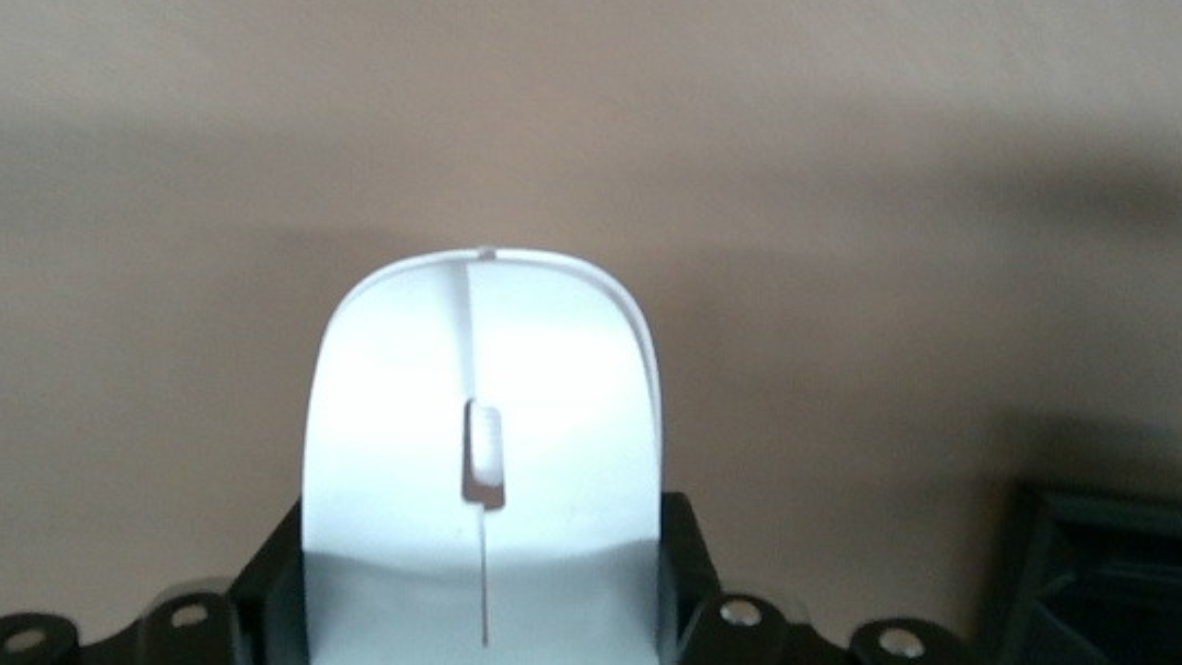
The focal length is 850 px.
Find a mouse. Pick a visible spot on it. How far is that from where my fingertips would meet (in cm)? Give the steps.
Where the fingertips would meet: pixel (492, 564), depth ~ 16.4 cm
Mouse: pixel (482, 473), depth ~ 13.2 cm
Forward = object depth - fingertip depth = 13.2 - 16.4 = -3.2 cm
Right of the fingertips ~ 0.1 cm
Down from the fingertips ~ -2.6 cm
Straight-line distance = sqrt(forward**2 + right**2 + down**2) = sqrt((-3.2)**2 + 0.1**2 + (-2.6)**2) = 4.1 cm
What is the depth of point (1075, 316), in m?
0.221
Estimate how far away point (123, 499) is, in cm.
22.0
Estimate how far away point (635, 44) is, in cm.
20.7
